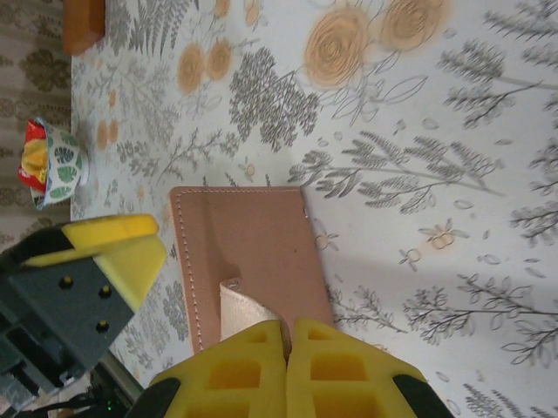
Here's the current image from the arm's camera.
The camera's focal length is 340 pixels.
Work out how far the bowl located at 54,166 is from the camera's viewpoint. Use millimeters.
414

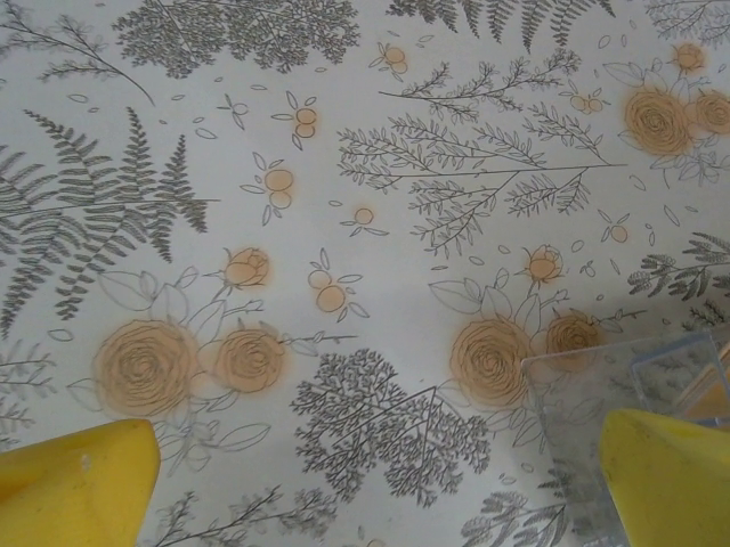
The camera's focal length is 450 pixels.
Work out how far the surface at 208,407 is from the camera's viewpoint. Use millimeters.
178

